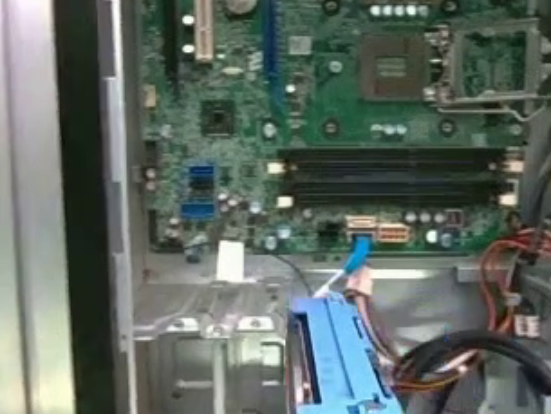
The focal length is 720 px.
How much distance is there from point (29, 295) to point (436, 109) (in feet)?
0.938

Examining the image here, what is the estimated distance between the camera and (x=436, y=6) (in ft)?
1.534

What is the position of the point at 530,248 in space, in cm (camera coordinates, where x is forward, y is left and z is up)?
(47.3, -17.1, -2.8)

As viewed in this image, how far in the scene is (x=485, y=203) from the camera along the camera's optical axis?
0.487m

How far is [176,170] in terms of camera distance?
46.0cm

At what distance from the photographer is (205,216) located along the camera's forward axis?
46.4cm

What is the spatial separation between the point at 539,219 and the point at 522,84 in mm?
91

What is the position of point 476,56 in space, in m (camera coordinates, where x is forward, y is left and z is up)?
(0.469, -0.131, 0.097)

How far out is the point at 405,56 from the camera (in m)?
0.469

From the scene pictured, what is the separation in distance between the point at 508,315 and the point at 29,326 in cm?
31.0

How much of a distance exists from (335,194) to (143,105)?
0.439 ft

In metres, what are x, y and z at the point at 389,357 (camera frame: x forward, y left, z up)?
(0.474, -0.077, -0.101)

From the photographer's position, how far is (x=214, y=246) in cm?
46.7

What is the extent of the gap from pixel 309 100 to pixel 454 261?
0.477 feet

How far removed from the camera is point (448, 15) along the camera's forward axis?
0.468 metres

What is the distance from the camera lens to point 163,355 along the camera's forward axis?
19.10 inches

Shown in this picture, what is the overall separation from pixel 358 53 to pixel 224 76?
0.087m

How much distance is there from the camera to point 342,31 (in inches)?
18.31
